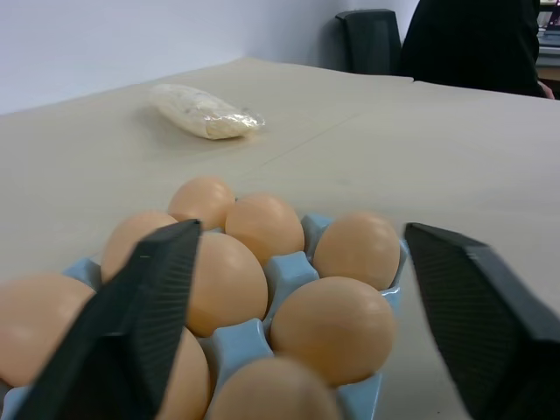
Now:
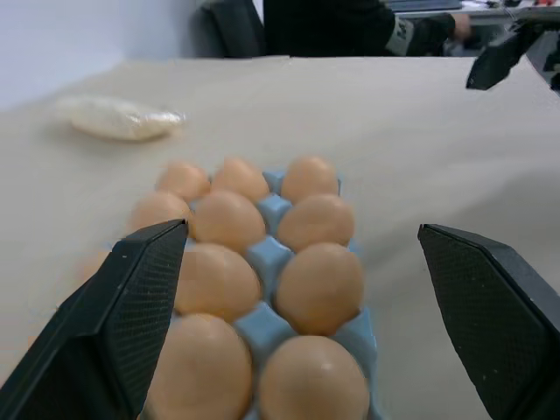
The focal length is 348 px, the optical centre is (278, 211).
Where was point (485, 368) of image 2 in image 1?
on the gripper
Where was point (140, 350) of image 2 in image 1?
on the gripper
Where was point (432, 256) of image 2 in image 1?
on the gripper
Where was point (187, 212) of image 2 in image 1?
hidden
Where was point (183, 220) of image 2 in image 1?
on the gripper
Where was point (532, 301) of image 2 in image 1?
on the gripper
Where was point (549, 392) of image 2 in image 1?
on the gripper
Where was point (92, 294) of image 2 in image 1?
on the gripper
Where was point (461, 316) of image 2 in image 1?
on the gripper
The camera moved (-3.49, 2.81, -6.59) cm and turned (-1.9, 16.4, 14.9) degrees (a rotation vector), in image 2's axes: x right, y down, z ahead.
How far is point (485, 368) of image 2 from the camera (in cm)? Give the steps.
Match in image 1: it moves with the camera, so can't triangulate
Depth by eye ≈ 7.0 cm
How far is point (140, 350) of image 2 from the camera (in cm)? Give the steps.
Match in image 1: it moves with the camera, so can't triangulate
Depth by eye ≈ 6.9 cm
